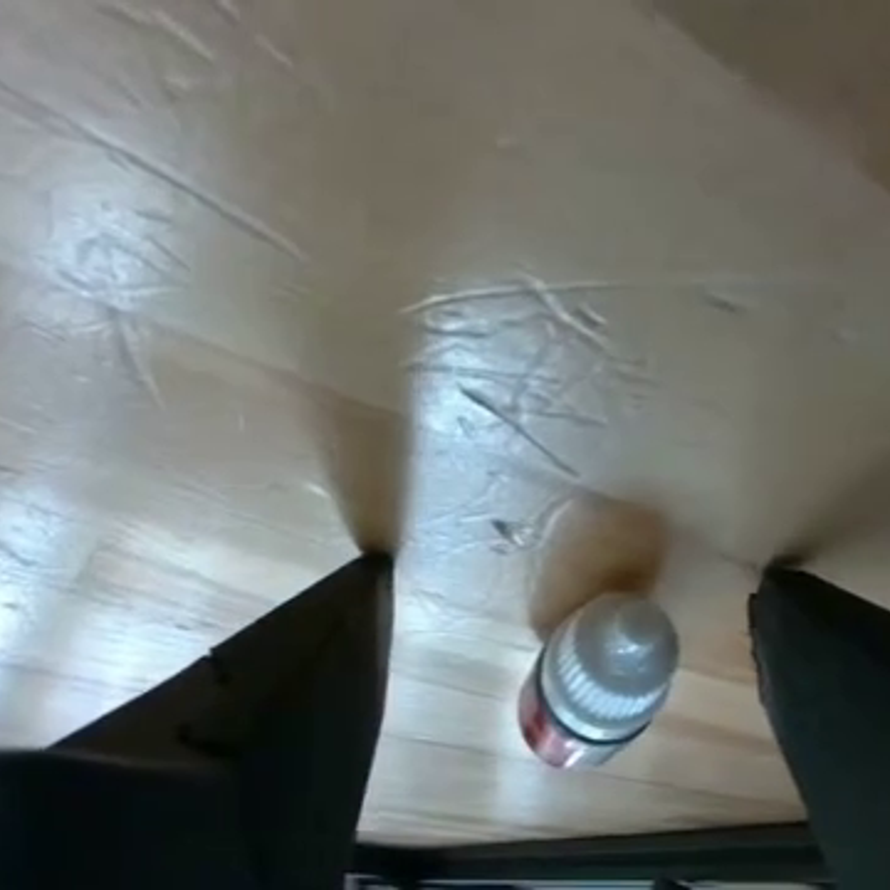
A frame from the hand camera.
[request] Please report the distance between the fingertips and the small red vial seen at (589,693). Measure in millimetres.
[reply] Close to 14 mm.
